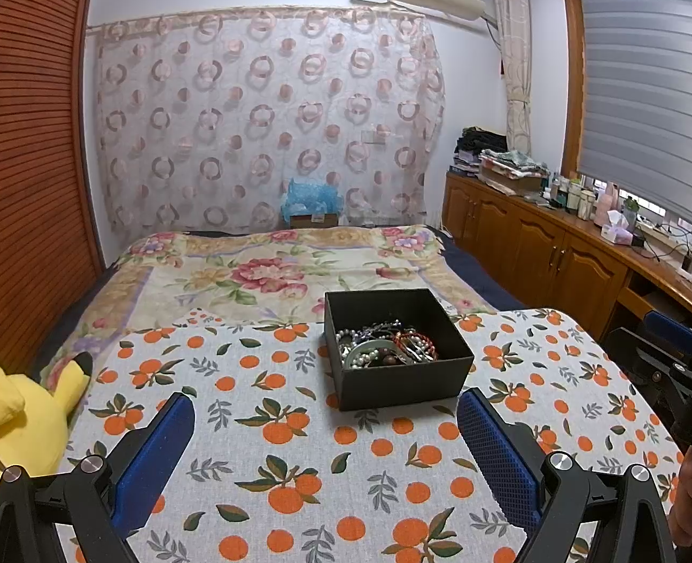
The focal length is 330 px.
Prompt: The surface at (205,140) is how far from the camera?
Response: Its depth is about 1.78 m.

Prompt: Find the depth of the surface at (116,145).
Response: 1.60 m from the camera.

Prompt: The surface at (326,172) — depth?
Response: The depth is 2.09 m.

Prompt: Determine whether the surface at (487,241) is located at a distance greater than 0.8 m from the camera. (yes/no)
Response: Yes

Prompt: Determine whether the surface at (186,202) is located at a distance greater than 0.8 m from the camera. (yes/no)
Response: Yes

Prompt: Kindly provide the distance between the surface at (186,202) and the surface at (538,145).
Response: Looks like 2.35 m.

